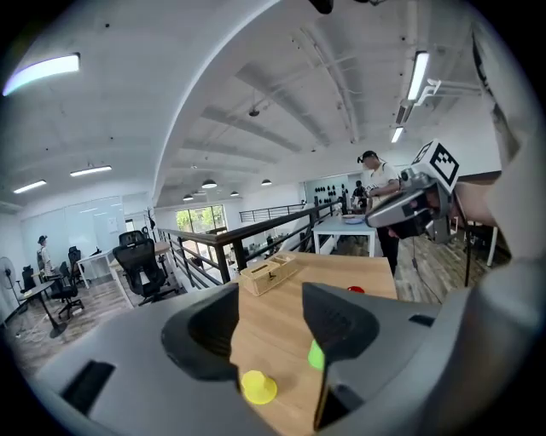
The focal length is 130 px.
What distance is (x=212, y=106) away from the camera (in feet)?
7.437

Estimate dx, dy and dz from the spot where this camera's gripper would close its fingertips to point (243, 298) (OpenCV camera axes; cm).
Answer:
(-13.7, 31.0, 43.1)

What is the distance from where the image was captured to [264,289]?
570 mm

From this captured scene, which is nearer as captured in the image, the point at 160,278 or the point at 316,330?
the point at 316,330

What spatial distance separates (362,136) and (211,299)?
6.080 m

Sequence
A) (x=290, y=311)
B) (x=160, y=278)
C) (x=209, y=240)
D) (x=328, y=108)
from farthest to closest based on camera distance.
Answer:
(x=328, y=108), (x=160, y=278), (x=209, y=240), (x=290, y=311)

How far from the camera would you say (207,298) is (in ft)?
0.212

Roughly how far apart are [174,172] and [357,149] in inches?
296.50

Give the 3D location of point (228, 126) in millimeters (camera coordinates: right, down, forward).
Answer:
(-1214, -2671, 3057)

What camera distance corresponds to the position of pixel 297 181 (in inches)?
229.26

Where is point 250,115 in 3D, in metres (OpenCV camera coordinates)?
(-0.385, -1.951, 1.968)

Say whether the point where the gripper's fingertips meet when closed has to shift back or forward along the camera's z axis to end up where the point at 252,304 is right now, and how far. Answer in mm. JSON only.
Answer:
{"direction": "forward", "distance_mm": 384}

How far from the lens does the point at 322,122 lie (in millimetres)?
3265

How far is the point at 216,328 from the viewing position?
0.061 metres

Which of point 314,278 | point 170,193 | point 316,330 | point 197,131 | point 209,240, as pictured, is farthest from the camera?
point 170,193

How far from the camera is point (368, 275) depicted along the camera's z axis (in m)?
0.522

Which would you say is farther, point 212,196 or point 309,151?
point 212,196

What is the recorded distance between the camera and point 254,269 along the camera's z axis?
2.058ft

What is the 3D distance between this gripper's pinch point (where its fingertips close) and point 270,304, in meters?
0.477

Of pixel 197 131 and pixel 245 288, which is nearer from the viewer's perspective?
pixel 245 288

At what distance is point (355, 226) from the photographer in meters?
1.517

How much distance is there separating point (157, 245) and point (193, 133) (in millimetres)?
3216

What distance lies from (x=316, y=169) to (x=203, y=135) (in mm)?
4589

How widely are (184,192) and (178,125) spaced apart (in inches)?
224.21

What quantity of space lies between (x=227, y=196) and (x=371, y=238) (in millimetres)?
6080

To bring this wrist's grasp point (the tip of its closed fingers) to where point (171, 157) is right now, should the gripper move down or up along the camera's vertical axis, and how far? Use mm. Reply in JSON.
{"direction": "up", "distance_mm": 1049}

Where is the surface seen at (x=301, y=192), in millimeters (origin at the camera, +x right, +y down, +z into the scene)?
(1416, -1352, 5863)
